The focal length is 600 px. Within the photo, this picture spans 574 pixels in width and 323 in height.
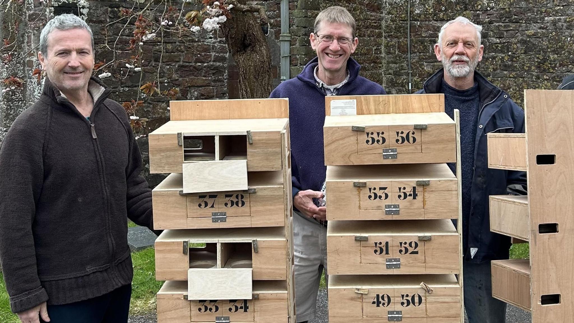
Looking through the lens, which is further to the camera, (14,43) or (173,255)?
(14,43)

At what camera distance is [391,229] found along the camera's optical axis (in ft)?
8.55

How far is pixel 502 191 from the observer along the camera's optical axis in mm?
3092

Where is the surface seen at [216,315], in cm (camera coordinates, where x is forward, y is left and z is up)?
(253, 30, -65)

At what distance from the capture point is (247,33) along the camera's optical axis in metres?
5.65

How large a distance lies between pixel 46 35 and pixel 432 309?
2.02m

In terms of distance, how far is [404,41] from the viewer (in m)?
10.6

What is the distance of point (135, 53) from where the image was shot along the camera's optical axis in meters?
8.15

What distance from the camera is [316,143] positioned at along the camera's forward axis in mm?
3227

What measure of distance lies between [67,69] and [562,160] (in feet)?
7.26

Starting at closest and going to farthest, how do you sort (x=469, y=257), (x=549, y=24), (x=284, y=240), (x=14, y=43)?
1. (x=284, y=240)
2. (x=469, y=257)
3. (x=14, y=43)
4. (x=549, y=24)

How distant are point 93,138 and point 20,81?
4.06 meters

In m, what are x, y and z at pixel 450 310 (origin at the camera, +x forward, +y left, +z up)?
(2.51, -0.68, -0.62)

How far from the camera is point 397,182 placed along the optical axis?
8.18 ft

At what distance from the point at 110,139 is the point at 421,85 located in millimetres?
8546

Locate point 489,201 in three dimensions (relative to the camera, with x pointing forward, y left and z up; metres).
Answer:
(3.00, -1.02, -0.20)

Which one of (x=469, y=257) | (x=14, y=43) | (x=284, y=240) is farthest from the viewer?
(x=14, y=43)

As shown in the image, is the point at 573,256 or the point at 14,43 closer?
the point at 573,256

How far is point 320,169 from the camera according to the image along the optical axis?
321cm

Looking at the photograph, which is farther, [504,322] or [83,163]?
[504,322]

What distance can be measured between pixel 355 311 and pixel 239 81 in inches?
146

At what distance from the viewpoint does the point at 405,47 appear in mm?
10594

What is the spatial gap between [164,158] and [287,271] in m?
0.70
